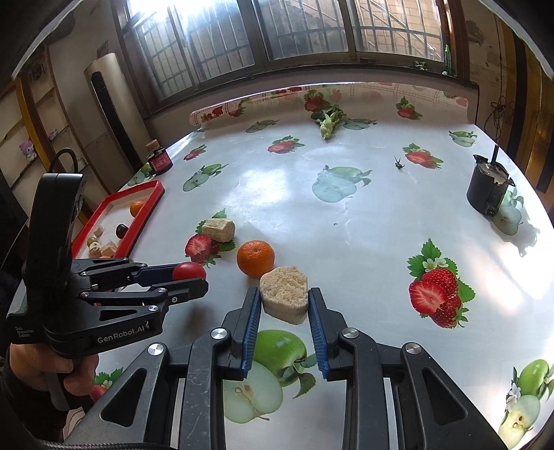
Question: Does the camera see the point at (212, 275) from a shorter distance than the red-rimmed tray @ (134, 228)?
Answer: Yes

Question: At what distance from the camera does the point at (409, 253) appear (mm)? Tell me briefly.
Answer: 187 millimeters from the camera.

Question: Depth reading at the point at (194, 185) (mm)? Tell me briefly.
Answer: Maybe 377 millimeters.

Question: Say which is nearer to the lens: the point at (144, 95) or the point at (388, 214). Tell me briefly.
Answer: The point at (388, 214), I think.

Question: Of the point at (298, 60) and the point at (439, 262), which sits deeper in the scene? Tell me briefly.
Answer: the point at (298, 60)

